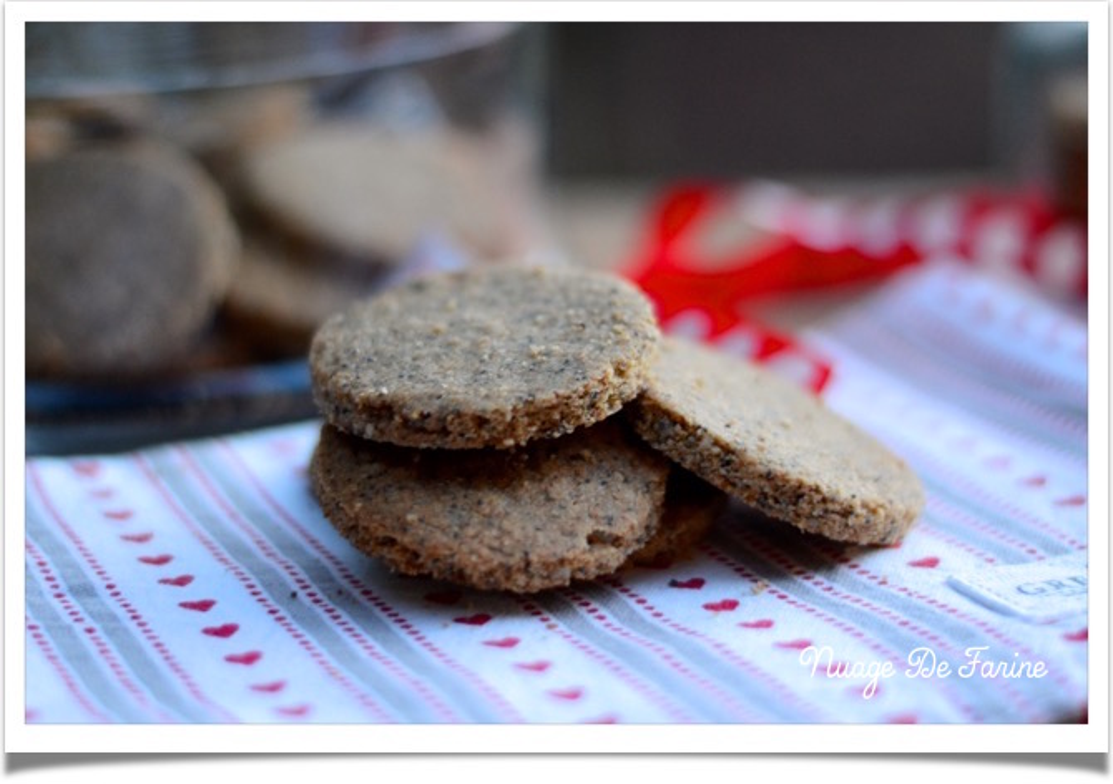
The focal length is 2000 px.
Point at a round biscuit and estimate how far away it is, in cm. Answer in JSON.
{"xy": [485, 356], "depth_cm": 33.8}
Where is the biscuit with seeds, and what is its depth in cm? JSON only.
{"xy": [495, 505], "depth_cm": 33.0}
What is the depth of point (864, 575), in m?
0.35
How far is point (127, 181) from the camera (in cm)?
44.9
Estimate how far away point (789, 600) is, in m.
0.34
